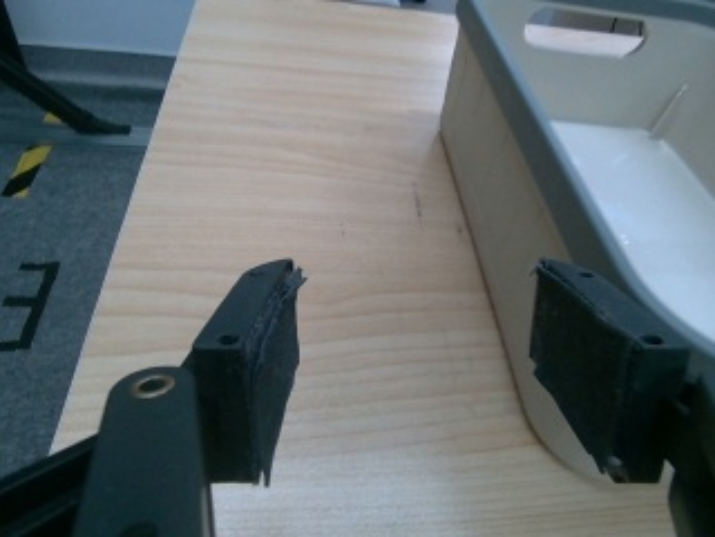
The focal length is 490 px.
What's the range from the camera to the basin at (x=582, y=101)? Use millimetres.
336 millimetres
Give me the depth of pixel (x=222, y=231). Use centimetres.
23.7 centimetres
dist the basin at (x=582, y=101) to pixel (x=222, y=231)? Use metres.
0.264 metres
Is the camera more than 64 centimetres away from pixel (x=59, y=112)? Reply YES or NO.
YES
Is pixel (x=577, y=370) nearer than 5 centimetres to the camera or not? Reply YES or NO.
NO
